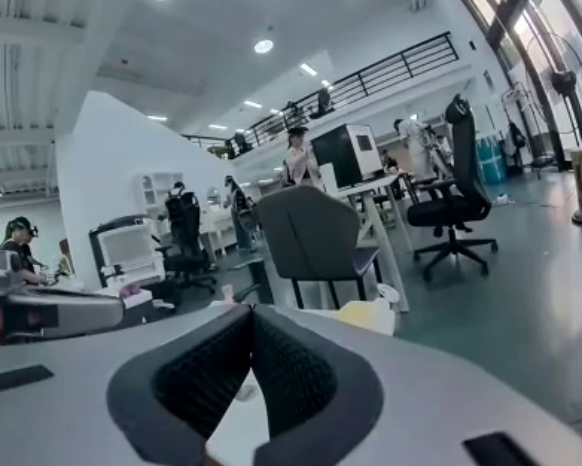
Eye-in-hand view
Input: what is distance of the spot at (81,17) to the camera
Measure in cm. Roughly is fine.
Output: 78 centimeters, roughly.
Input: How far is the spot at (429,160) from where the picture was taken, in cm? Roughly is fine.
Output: It's 294 centimeters away.
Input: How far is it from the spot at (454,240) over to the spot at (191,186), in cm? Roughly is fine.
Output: 452 centimeters
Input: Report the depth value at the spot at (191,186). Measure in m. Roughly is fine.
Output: The camera is 4.43 meters from the spot at (191,186).
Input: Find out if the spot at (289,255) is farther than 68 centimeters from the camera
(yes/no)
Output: Yes
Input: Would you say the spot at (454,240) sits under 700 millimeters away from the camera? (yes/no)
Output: No
